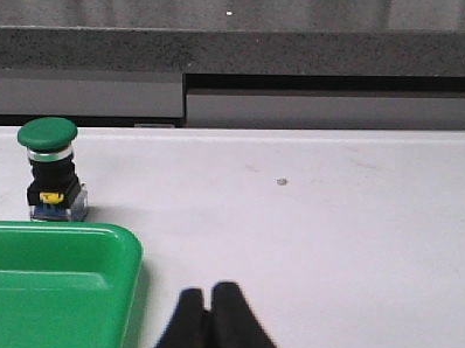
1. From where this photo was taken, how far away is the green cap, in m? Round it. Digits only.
0.37
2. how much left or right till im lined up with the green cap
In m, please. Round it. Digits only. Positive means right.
-0.11
